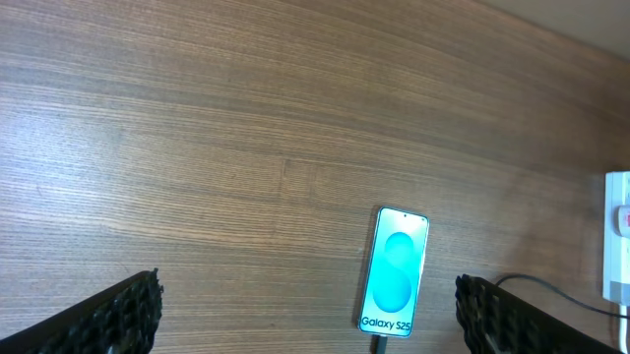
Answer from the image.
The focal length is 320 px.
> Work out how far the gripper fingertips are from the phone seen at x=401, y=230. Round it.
Approximately 31 centimetres
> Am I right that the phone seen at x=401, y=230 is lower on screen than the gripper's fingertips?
No
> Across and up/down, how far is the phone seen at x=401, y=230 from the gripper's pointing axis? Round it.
Right: 10 centimetres, down: 16 centimetres
